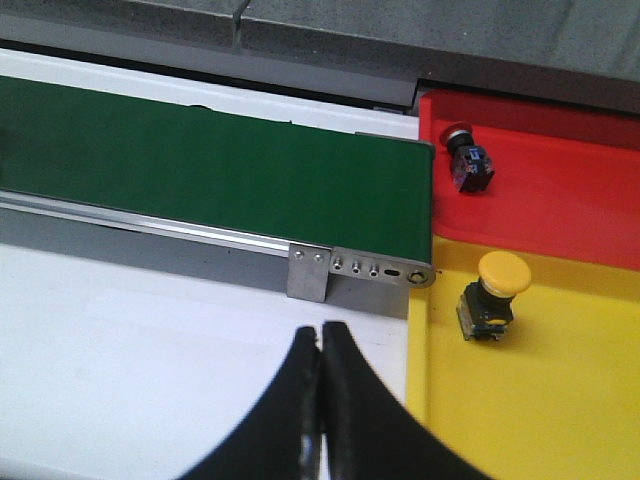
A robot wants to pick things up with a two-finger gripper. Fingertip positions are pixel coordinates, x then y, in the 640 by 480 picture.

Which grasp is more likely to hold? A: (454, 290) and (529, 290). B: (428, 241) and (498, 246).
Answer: A

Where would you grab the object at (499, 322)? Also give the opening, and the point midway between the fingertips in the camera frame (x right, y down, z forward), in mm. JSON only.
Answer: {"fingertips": [[457, 293], [530, 297]], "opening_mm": 56, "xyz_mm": [136, 52, 381]}

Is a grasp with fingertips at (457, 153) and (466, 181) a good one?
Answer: No

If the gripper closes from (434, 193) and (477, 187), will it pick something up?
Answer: No

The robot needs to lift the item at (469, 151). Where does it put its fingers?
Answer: [[451, 188], [493, 183]]

